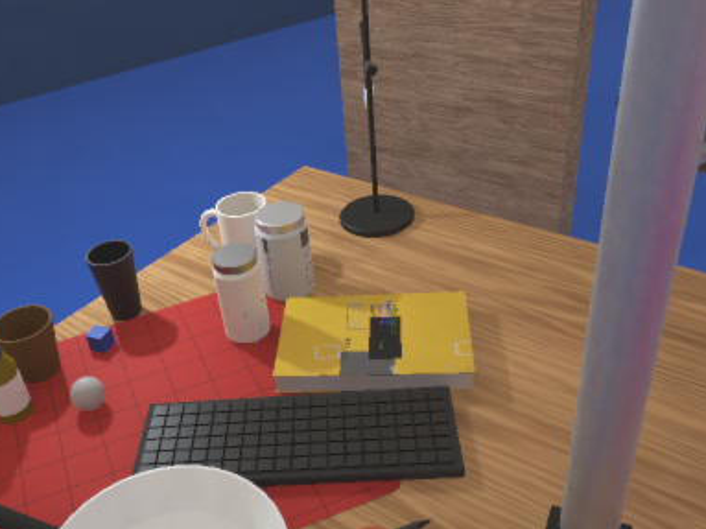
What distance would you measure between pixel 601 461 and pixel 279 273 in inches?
23.69

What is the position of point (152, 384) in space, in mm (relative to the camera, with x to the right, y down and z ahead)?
(-258, 154, 959)

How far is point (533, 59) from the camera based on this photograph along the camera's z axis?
5.689ft

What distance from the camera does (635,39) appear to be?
1.281 ft

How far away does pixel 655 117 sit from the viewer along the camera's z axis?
1.308 feet

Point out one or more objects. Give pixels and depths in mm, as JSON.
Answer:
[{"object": "jar", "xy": [240, 293], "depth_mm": 965}, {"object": "ball", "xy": [87, 393], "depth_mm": 898}]

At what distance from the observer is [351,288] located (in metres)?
1.108

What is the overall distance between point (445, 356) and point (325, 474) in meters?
0.217

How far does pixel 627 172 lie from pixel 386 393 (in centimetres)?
52.2

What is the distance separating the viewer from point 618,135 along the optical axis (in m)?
0.421

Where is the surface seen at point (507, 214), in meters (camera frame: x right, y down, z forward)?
(0.373, -0.117, 1.966)

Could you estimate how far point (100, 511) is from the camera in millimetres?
749

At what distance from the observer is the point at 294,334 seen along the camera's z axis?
0.982 metres

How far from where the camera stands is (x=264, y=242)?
103.7 cm

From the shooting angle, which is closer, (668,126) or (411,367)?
(668,126)

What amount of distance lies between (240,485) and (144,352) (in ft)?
1.057
